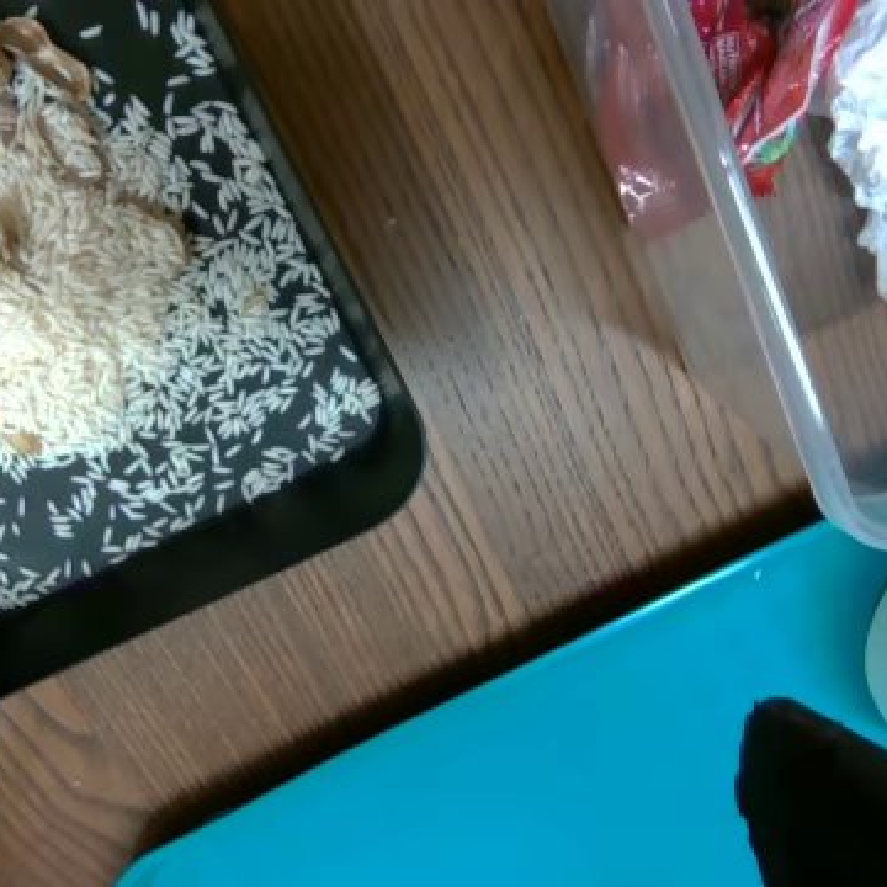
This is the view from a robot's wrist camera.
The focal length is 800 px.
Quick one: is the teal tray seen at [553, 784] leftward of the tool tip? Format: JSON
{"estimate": false}
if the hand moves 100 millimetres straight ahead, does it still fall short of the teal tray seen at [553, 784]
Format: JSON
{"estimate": true}
